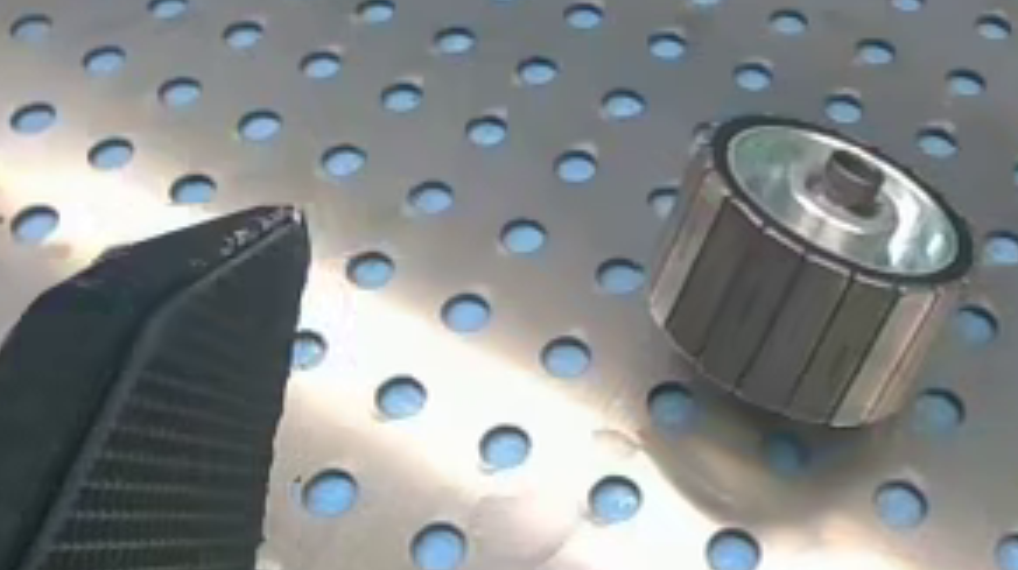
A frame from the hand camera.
<question>Determine the physical width of the metal roller near (813, 267).</question>
<answer>0.03 meters or so.</answer>
<question>Camera-to-metal roller near (813, 267) range?</question>
<answer>0.16 meters.</answer>
